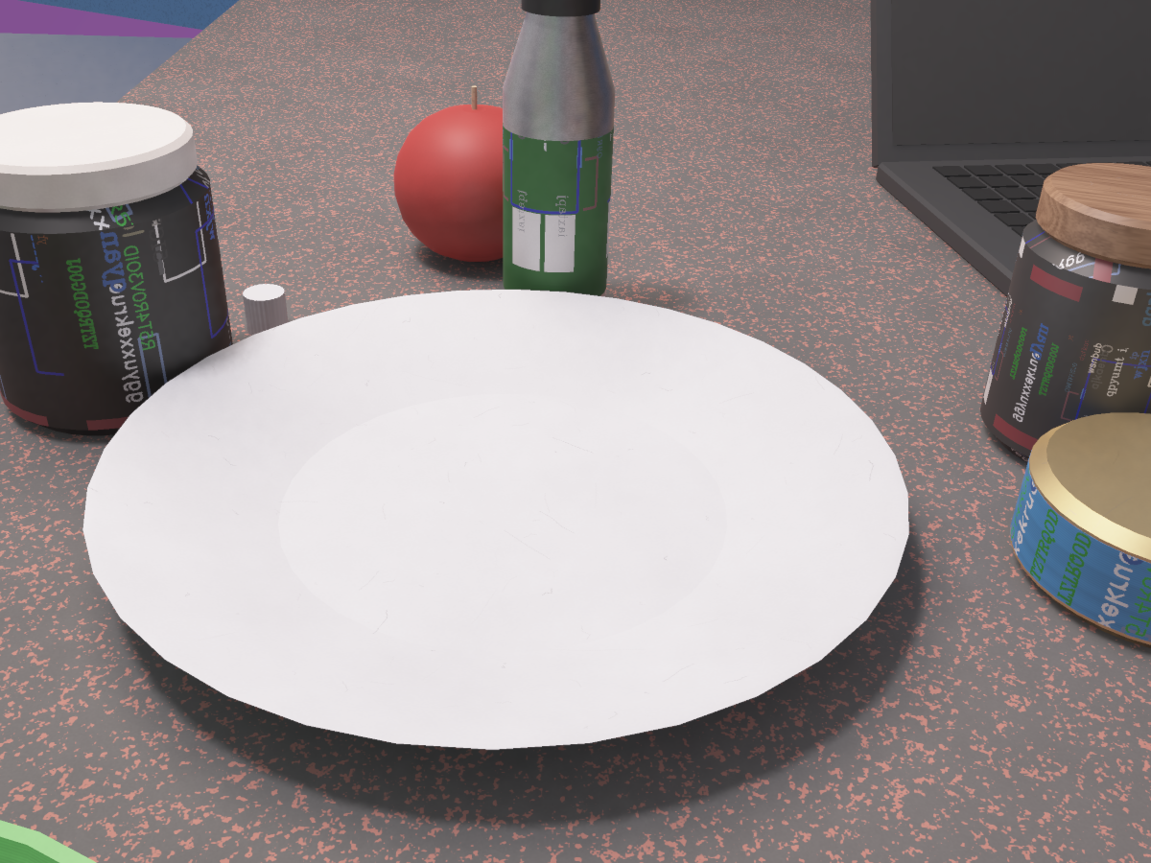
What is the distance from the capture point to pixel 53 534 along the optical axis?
359 mm

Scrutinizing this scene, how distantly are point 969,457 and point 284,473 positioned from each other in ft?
0.786

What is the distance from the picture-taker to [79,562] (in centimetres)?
34.7

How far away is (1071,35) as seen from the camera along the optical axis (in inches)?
26.49

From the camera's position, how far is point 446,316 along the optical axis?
1.500 ft

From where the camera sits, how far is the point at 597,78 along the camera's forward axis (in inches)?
17.24

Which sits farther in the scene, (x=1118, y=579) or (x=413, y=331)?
(x=413, y=331)

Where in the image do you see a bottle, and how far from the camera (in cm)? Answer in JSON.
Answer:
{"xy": [557, 151], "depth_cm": 44.3}

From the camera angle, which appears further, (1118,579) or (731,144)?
(731,144)

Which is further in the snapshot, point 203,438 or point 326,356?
point 326,356

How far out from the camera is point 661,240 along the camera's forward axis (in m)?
0.583

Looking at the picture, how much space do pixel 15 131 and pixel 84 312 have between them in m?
0.067

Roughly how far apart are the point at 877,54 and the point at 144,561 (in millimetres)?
512

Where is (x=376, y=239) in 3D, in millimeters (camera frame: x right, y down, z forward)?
(-99, -96, 574)

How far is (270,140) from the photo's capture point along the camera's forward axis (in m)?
0.705

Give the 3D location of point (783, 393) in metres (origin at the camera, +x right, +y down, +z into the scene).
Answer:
(0.074, -0.014, 0.412)

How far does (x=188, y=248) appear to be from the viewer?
1.289 ft

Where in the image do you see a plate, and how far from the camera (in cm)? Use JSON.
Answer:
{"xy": [496, 519], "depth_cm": 36.6}

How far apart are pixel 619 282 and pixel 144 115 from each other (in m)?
0.220
